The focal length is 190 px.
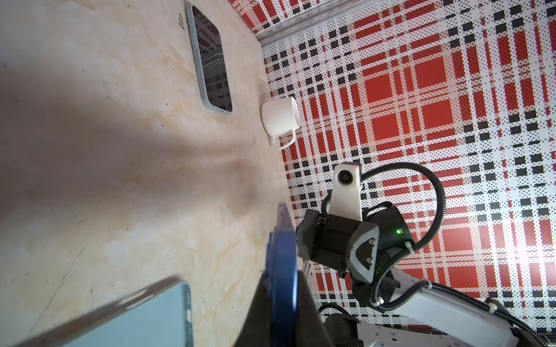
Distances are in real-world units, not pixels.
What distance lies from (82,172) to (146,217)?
61 millimetres

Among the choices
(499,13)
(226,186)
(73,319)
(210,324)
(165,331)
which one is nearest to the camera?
(73,319)

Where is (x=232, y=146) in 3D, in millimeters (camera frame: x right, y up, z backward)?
(-91, 43, -360)

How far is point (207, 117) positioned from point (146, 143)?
11.8cm

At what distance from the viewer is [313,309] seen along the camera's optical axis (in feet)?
0.226

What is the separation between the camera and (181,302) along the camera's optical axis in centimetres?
20.5

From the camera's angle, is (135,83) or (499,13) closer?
(135,83)

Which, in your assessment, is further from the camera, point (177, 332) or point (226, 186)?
point (226, 186)

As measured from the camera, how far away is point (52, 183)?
0.427 ft

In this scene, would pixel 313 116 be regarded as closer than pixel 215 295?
No

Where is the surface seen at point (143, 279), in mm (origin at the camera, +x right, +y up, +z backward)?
(-124, -90, -174)

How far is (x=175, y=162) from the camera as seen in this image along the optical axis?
229 mm

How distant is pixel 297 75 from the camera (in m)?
0.671

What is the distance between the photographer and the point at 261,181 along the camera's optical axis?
45.2 centimetres

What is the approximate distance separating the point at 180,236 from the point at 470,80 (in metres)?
0.774

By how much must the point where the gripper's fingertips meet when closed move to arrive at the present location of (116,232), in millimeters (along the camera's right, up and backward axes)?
(-136, 4, -66)

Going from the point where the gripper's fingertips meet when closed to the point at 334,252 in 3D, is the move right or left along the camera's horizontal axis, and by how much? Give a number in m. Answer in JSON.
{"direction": "right", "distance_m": 0.074}

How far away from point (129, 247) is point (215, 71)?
26.9 cm

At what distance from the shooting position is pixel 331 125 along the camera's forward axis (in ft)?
2.156

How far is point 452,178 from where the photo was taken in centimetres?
57.7

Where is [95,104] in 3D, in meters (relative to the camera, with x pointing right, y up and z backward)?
(-0.155, 0.052, -0.162)

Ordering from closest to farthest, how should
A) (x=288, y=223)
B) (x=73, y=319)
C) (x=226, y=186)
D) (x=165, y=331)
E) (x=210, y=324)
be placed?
(x=288, y=223) < (x=73, y=319) < (x=165, y=331) < (x=210, y=324) < (x=226, y=186)

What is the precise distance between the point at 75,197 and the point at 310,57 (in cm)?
68.2

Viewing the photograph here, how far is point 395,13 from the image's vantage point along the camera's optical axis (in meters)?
0.575

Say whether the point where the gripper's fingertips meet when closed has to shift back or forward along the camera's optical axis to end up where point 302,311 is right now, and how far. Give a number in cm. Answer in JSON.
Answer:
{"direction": "back", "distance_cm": 2.7}

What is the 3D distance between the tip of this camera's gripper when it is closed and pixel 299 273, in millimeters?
13

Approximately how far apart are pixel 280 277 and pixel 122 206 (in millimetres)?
172
